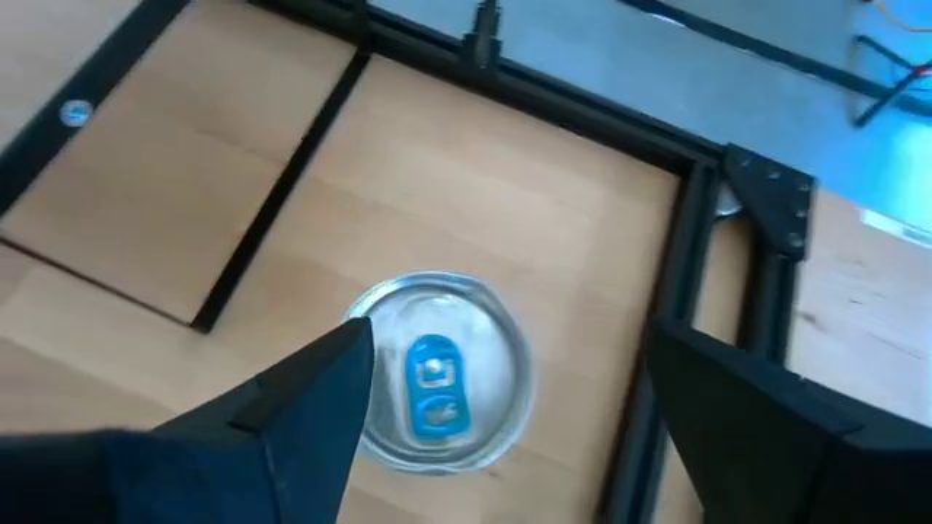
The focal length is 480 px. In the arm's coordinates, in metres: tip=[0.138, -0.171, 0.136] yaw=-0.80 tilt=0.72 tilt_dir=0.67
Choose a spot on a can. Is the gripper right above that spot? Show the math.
Can: pixel (455, 380)
Where the gripper would land: (462, 396)
Offset right in the picture ≈ -0.004 m
Offset up in the picture ≈ 0.008 m
Picture right, in the arm's axes = (cos(yaw), sin(yaw)) = (cos(-0.80), sin(-0.80)) = (0.697, -0.717)
Picture up, in the arm's axes = (-sin(yaw), cos(yaw)) = (0.717, 0.697)
Move = offset right · picture right + offset up · picture up = -0.004 · (0.697, -0.717) + 0.008 · (0.717, 0.697) = (0.003, 0.008) m
Target = tip + move = (0.138, -0.171) + (0.003, 0.008) = (0.141, -0.163) m
Distance to move = √(0.003² + 0.008²) = 0.009 m
Lined up (within 0.02 m)? 0.009 < 0.02, so yes
